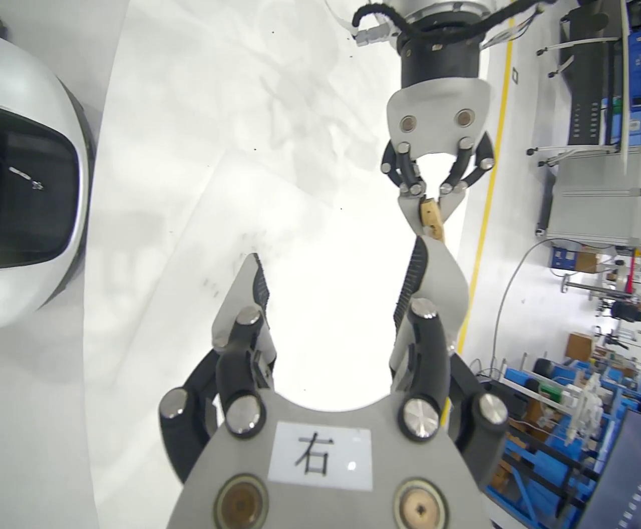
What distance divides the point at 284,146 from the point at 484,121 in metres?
0.220

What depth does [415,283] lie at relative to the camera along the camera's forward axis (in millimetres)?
103

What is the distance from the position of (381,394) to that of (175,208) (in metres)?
0.472

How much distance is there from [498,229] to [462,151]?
247.4 centimetres

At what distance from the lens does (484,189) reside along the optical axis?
1.936m

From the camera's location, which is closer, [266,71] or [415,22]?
[415,22]

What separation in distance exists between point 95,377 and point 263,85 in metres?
0.382

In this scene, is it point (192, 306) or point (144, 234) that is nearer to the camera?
point (144, 234)

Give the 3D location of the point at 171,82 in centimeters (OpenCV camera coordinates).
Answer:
(-15.8, -17.7, 23.7)

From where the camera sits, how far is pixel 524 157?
223.2 centimetres

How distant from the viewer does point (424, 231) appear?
0.184 meters

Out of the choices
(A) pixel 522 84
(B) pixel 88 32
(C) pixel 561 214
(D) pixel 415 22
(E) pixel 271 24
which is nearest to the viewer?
(D) pixel 415 22

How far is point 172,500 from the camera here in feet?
0.935

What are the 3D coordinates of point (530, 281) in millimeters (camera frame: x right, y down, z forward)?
(2397, 349, 2639)

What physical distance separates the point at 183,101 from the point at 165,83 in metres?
0.024

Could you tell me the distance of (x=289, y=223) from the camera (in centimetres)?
31.7

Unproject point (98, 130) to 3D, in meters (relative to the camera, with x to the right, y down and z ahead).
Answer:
(-0.219, -0.118, 0.216)

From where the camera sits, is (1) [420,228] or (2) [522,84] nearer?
(1) [420,228]

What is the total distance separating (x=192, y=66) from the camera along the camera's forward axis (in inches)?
9.59

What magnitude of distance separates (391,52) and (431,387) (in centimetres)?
46.9

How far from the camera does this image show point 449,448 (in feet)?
0.166

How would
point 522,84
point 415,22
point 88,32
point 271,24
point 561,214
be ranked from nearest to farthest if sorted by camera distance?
point 415,22 → point 88,32 → point 271,24 → point 522,84 → point 561,214

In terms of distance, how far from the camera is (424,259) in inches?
4.16
